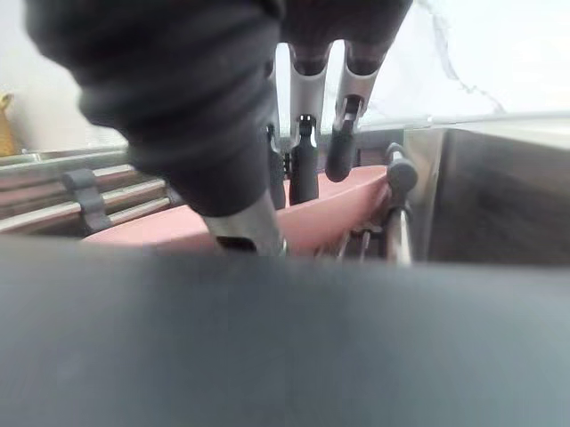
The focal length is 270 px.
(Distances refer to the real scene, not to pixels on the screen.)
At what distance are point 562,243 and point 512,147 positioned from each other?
2.44 inches

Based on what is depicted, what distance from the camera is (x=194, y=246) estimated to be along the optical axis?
6.9 cm

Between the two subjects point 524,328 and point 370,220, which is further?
point 370,220

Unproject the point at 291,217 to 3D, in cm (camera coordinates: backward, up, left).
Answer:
(-9.8, 0.3, -0.5)

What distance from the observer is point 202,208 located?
6.1 centimetres

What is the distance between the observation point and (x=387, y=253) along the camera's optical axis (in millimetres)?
104

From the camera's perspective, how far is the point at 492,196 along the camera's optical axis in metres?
0.16

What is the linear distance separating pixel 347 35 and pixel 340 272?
64mm

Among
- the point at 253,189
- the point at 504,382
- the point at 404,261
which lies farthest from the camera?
the point at 404,261

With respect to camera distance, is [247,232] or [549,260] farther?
[549,260]

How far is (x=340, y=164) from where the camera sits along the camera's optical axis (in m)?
0.15

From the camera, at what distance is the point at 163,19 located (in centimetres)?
3.9

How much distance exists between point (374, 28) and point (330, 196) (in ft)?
0.18

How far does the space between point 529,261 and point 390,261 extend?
83 millimetres

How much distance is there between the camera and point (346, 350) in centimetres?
3.9

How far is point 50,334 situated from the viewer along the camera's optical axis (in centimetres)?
4.2

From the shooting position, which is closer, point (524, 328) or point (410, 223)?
point (524, 328)

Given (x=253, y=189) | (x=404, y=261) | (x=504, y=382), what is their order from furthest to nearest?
(x=404, y=261) → (x=253, y=189) → (x=504, y=382)

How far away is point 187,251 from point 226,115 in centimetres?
3.2

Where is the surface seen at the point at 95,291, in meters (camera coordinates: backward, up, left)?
(-0.049, -0.012, 0.033)

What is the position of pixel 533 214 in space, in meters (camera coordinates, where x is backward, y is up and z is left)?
(-0.129, 0.005, -0.124)

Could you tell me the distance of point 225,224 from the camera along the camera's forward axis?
0.209 ft
